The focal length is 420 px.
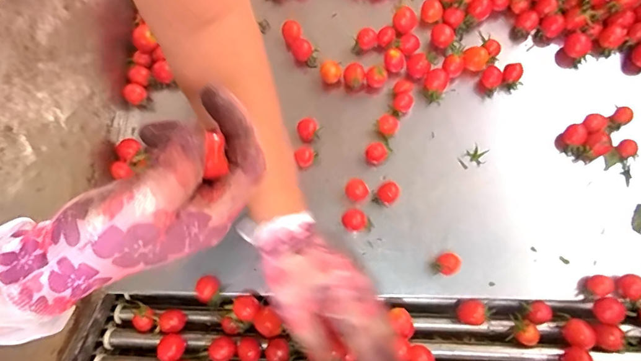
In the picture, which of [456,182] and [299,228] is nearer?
[299,228]

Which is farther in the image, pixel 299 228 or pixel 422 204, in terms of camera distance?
pixel 422 204

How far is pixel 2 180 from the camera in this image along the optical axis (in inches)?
14.32

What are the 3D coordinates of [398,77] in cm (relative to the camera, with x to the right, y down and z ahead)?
(10.2, -13.5, 55.3)

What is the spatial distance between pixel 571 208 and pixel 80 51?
0.578m

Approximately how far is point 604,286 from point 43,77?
0.606 m

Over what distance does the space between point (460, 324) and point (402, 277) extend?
0.080m

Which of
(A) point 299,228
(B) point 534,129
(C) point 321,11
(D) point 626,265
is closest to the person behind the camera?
(A) point 299,228

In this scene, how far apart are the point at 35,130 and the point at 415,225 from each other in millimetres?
407

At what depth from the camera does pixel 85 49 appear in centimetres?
47.6

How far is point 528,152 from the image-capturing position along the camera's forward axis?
1.677 ft

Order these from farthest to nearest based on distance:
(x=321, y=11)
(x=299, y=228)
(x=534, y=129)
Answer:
(x=321, y=11), (x=534, y=129), (x=299, y=228)

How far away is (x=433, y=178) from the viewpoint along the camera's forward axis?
20.22 inches

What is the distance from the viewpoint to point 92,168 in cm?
49.0

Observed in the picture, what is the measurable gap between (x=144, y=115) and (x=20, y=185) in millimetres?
217

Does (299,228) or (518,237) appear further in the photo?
(518,237)

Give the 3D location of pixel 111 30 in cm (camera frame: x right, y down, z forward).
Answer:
(-25.9, -18.7, 52.7)

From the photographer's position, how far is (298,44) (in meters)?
0.555

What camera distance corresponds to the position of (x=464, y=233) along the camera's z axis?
49.1cm

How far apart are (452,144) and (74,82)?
43.5 centimetres

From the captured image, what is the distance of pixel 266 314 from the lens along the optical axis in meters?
0.441

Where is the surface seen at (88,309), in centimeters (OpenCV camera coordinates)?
(-25.9, 14.5, 47.4)

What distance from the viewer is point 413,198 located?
20.04 inches
